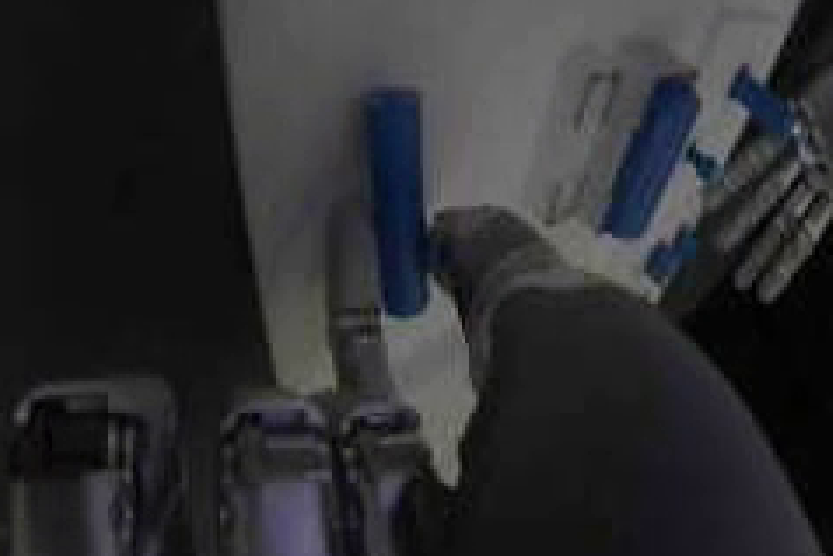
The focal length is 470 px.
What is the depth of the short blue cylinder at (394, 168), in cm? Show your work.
Actual size: about 6.0 cm
Endpoints: (390, 88), (402, 315)
Apparent size = sqrt((402 - 390)^2 + (315 - 88)^2) = 227 px
Depth = focal length * actual size / apparent size = 470 * 6.0 / 227 = 12.4 cm
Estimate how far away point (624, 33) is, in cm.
17.2
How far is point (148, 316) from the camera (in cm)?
11.7
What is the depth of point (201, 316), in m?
0.130
